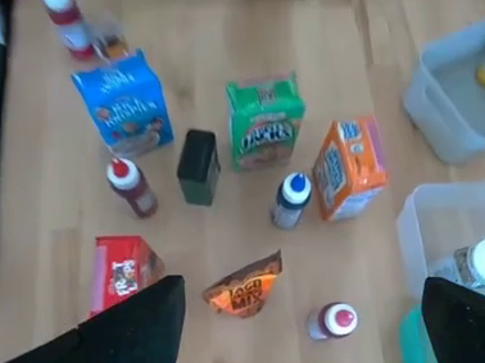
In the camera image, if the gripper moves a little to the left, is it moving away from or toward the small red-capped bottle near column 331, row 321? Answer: away from
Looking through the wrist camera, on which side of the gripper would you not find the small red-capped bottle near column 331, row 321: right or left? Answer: left
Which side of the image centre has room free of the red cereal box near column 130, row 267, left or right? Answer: right
